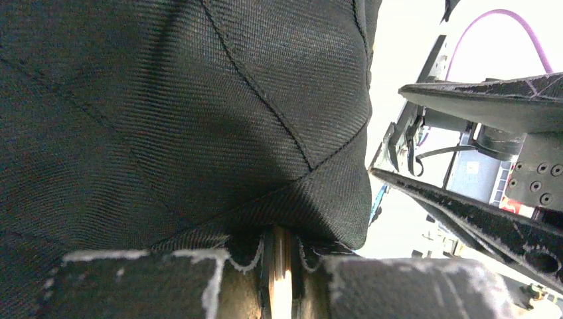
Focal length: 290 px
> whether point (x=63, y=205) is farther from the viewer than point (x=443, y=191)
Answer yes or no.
no
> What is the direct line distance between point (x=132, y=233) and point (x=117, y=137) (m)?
0.029m
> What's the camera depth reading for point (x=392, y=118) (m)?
0.327m
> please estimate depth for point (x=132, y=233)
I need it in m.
0.082m
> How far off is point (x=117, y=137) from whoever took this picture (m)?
0.073m
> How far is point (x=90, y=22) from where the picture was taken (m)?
0.066m
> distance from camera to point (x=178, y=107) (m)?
0.075m
